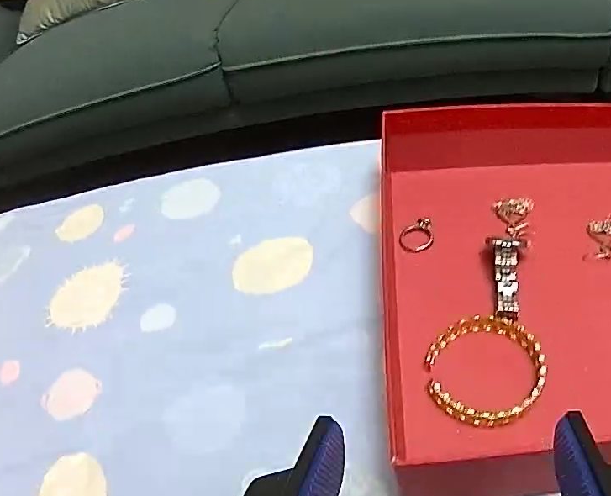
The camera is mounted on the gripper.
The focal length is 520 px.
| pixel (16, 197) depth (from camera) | 1.147 m |
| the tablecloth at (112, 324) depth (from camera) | 0.309 m |
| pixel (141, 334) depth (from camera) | 0.298 m |
